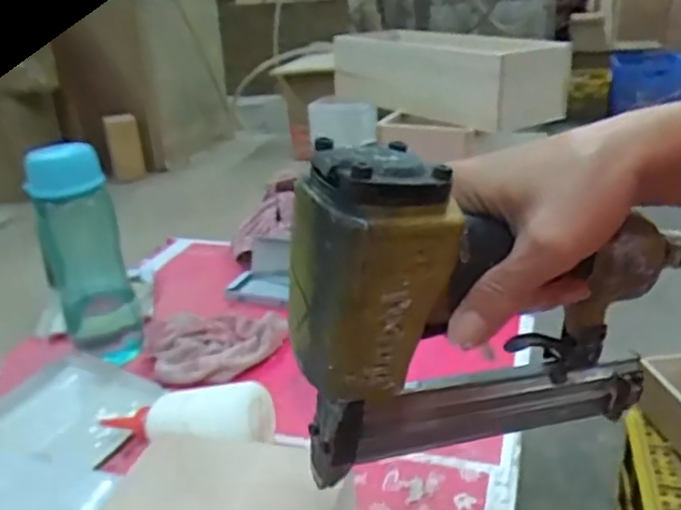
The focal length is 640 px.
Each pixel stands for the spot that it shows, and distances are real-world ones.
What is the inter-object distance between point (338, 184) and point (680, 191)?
0.175 m

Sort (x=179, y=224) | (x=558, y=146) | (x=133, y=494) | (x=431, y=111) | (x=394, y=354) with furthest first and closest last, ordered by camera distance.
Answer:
(x=179, y=224), (x=431, y=111), (x=133, y=494), (x=558, y=146), (x=394, y=354)

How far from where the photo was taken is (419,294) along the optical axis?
0.259m

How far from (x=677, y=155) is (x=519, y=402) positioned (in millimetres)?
151

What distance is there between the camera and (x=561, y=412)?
36.8 centimetres

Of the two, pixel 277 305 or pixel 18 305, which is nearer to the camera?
pixel 277 305

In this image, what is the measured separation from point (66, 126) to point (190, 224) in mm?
530

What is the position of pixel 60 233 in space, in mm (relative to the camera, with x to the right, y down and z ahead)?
(-291, -22, 661)

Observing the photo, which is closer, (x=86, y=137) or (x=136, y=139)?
(x=136, y=139)

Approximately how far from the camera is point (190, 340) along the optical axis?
67.6 centimetres

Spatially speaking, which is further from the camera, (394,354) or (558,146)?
(558,146)

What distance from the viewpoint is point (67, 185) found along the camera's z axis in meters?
0.617

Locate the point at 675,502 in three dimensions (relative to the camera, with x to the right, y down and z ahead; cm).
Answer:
(49.6, 36.7, 94.4)

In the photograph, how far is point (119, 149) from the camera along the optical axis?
136.3 cm

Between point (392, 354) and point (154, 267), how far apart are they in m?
0.715

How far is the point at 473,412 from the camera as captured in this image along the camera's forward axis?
338mm

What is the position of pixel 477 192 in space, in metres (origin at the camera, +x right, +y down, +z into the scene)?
(0.063, -0.029, 0.294)

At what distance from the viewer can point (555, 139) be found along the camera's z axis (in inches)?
11.83

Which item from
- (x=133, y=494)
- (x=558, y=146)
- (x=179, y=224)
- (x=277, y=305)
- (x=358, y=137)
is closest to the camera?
(x=558, y=146)

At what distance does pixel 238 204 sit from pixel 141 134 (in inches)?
11.20

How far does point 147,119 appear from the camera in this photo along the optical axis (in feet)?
4.892

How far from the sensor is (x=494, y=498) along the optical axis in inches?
18.25

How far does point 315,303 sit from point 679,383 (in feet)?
3.427
